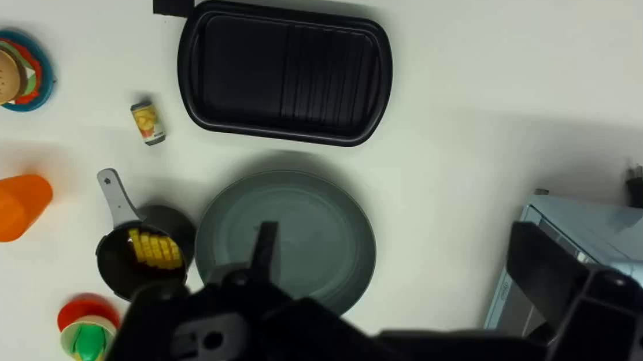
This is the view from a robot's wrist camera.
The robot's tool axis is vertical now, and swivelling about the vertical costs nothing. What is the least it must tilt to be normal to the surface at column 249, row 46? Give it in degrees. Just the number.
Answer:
2
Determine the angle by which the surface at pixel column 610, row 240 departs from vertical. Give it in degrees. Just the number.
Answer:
0
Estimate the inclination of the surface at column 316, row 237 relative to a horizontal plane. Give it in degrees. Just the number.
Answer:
3
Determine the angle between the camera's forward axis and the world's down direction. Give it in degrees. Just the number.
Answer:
20
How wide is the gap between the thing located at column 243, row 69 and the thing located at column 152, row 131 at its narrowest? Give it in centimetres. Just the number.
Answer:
4
